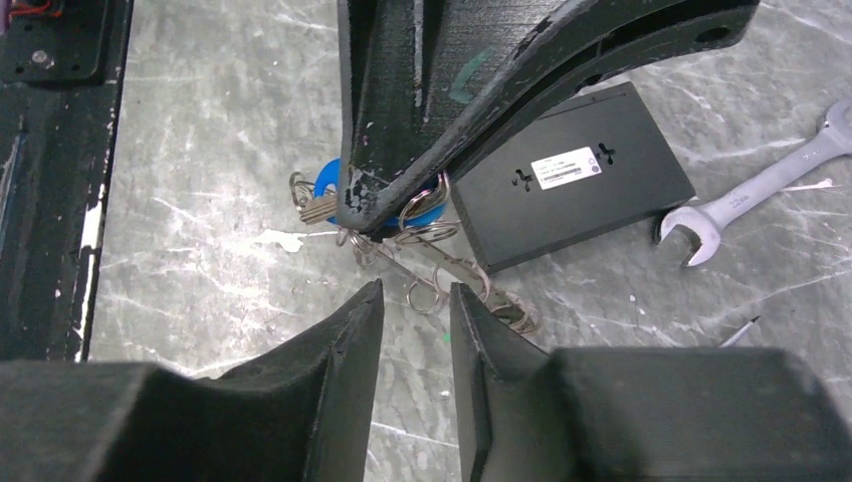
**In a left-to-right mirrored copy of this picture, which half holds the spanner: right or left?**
left

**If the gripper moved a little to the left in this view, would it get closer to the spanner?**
no

